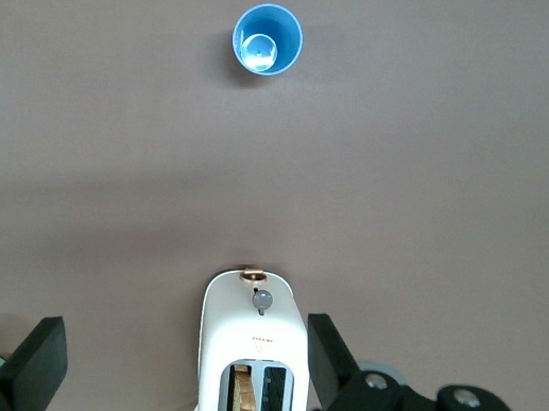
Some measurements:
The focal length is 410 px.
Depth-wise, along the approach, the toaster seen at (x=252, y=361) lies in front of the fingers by 30cm.
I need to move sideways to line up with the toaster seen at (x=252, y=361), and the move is 6cm right.
